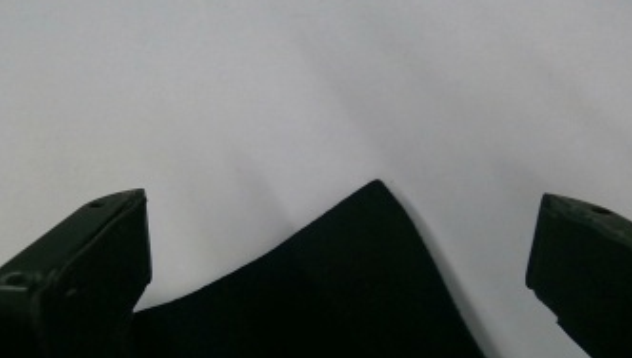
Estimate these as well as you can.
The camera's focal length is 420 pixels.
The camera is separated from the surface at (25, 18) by 189 mm.
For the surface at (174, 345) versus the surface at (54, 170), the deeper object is the surface at (54, 170).
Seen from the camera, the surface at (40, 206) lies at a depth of 148 mm.
